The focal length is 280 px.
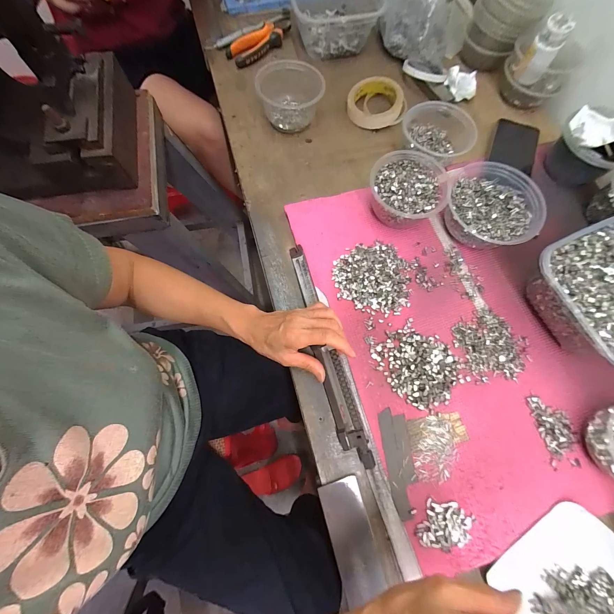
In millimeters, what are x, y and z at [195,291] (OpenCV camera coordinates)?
(-159, -22, 398)

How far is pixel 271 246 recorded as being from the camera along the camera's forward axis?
449 mm

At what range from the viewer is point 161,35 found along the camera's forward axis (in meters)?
0.698

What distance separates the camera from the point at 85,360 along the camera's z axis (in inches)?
9.61

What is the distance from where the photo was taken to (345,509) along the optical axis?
0.340m

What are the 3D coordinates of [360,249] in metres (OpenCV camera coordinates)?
(0.083, -0.088, 0.431)

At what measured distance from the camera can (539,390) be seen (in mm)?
376

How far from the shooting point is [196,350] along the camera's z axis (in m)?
0.555

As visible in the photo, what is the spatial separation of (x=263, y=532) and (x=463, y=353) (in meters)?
0.427

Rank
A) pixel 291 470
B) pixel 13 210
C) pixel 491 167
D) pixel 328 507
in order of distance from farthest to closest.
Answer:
pixel 291 470, pixel 491 167, pixel 328 507, pixel 13 210

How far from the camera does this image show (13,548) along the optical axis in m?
0.183

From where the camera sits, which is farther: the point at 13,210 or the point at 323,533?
the point at 323,533

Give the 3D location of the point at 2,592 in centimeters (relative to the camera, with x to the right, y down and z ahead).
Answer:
(-18.7, 17.5, 17.2)

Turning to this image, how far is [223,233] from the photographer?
3.832ft

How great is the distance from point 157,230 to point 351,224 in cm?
38.4

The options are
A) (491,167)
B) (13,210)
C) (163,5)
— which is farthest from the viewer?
(163,5)

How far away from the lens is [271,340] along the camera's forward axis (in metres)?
0.356

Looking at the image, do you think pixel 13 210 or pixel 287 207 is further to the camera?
pixel 287 207

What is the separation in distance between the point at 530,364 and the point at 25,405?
53.9cm

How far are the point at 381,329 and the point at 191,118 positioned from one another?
692 millimetres

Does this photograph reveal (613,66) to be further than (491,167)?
Yes

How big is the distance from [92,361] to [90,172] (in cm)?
38.3

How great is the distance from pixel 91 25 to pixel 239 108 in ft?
1.674
